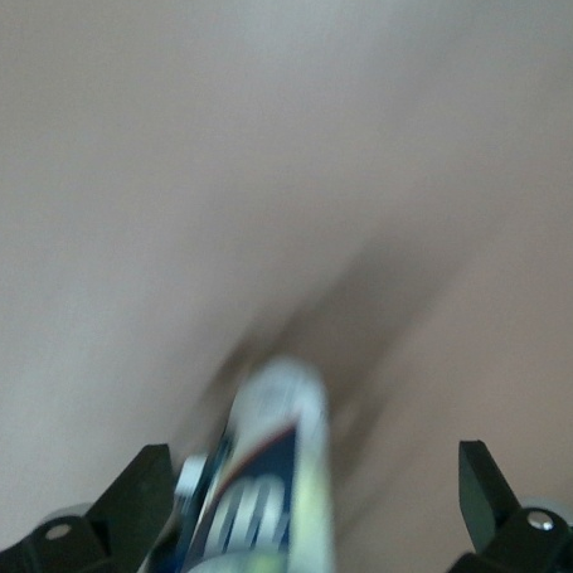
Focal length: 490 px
Does the ray from the fingers go within 5 cm of the can at (263,485)?

No

How far forward of the tool tip is the can at (263,485), along the tool axis?

11.6 cm forward.

